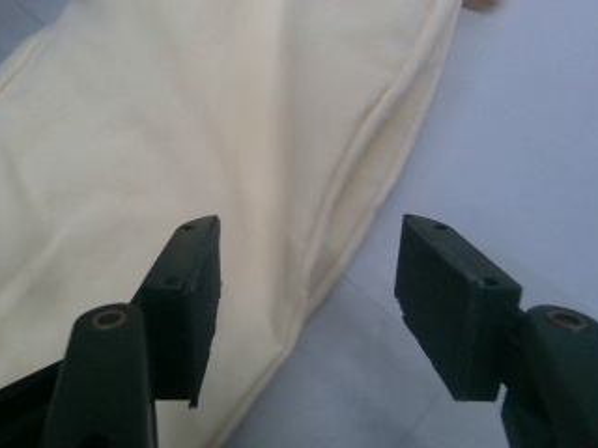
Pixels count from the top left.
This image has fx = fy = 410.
How far is the surface at (260, 312) from me, looking through this camera? No need to be exact. Answer in a sentence. From the lens, the surface at (260, 312) is about 137 mm away.
What's the camera's distance to the surface at (445, 139)? No need to be exact. Answer in a sentence. From where the picture was taken, the surface at (445, 139) is about 169 mm away.
At what distance from the camera does the surface at (370, 396) appear? No need to be exact. Answer in a sentence. The distance from the camera to the surface at (370, 396) is 130 mm.
is the camera less than 200 mm away from the surface at (483, 312) Yes.
